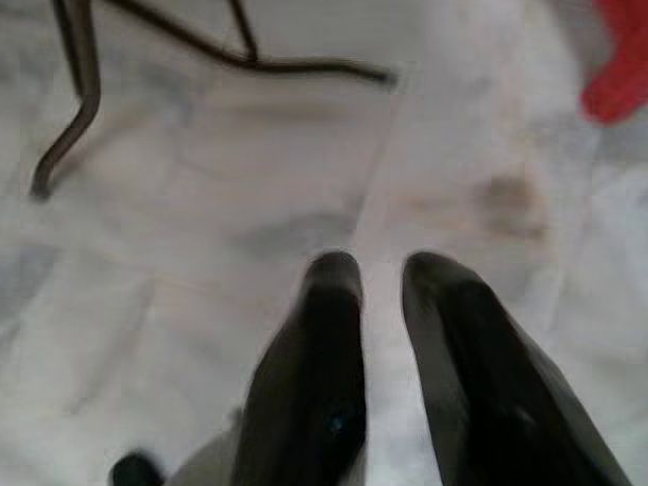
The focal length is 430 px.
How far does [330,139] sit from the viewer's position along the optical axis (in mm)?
745

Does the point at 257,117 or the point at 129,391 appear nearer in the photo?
the point at 129,391

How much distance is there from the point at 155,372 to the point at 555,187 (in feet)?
2.301

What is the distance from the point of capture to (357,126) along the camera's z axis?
743 millimetres

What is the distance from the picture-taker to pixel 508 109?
0.725 metres

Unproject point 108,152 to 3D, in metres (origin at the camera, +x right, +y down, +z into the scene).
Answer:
(-0.399, -0.169, 0.783)

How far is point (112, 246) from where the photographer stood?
2.415 feet

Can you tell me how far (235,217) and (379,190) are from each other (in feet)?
0.827

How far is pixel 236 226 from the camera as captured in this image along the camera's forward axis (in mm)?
733

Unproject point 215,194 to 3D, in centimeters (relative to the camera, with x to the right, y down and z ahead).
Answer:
(-19.4, -8.7, 75.5)

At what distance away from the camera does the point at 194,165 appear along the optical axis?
0.770m

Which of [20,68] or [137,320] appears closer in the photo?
[137,320]

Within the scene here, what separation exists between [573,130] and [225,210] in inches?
23.79

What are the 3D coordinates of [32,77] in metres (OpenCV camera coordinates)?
(-0.571, -0.324, 0.823)

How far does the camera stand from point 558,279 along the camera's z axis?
65.0 cm

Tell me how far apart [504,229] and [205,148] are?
534 mm

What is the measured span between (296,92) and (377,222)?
0.972ft

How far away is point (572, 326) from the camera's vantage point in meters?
0.635

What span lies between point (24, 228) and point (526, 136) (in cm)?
88.8

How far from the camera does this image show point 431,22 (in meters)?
0.789

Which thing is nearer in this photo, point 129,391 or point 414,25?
point 129,391
